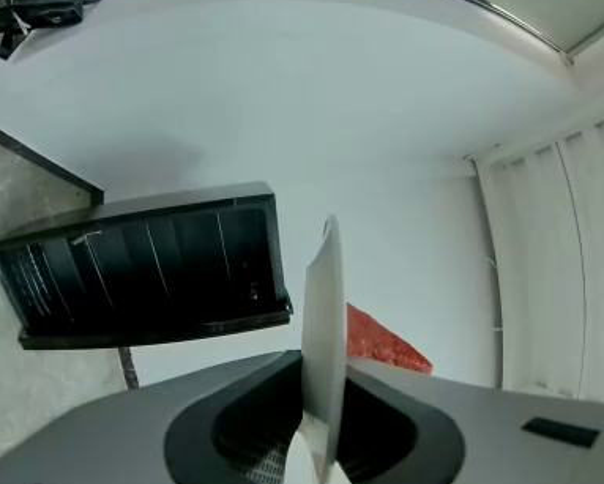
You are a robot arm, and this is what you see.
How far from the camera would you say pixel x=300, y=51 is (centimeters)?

57

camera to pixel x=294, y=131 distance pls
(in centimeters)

101

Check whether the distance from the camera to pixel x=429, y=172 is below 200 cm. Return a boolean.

True

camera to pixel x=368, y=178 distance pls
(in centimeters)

147

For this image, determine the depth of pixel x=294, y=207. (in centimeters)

140

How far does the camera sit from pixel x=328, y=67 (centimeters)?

65

